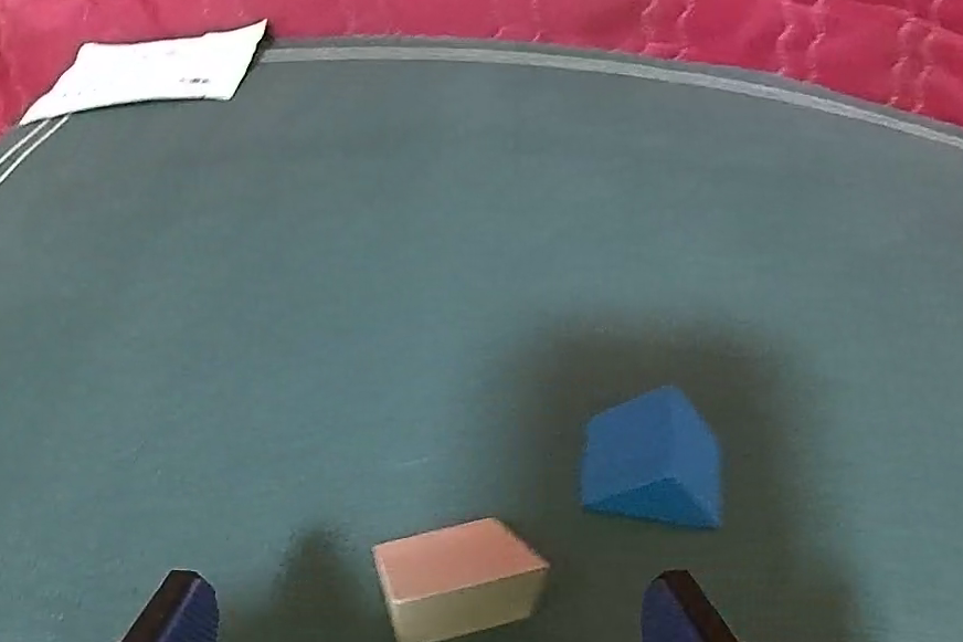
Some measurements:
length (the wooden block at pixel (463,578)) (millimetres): 33
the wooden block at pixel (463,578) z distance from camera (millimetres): 134
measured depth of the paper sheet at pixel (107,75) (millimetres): 374
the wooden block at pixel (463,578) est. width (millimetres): 23
